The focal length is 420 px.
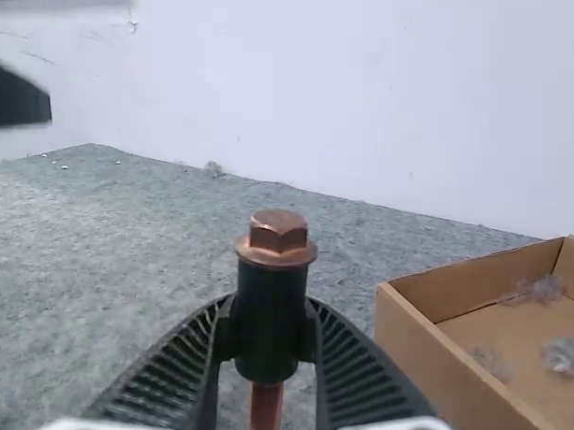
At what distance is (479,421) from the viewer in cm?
18.2

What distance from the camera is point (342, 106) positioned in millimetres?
444

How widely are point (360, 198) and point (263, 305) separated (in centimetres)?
38.6

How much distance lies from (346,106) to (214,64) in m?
0.165

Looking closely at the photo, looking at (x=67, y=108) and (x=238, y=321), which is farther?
(x=67, y=108)

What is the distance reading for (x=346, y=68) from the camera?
0.426 m

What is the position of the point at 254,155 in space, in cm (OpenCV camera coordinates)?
(-4.0, -7.2, 51.4)

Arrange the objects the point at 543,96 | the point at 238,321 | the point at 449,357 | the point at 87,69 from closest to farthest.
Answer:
the point at 238,321 < the point at 449,357 < the point at 543,96 < the point at 87,69

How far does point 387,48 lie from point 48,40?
0.472 m

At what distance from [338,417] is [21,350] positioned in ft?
0.778

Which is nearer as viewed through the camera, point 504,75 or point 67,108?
point 504,75

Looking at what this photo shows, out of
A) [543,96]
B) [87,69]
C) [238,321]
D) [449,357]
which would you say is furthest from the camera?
[87,69]

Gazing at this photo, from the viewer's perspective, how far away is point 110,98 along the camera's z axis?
0.578 metres

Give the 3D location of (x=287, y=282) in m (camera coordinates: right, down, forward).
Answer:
(0.000, 0.018, 0.109)

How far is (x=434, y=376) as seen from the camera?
0.206 meters

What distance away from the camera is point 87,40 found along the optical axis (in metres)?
0.559

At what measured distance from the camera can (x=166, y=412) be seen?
0.259ft

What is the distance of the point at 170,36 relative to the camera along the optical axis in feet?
1.650

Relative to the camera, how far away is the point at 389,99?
42.2 cm

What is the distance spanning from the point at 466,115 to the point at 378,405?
376 mm

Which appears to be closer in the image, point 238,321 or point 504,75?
point 238,321

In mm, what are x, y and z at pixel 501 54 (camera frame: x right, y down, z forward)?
(186, -139, 369)

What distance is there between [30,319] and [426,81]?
1.237 feet
